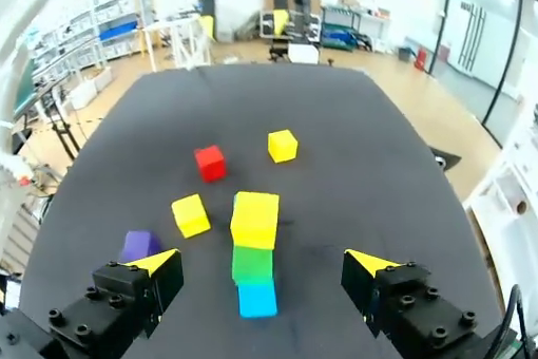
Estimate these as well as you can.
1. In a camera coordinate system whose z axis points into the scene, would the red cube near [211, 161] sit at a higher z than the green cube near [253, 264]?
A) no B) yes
B)
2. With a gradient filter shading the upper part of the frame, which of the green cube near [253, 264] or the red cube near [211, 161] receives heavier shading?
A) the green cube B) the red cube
B)
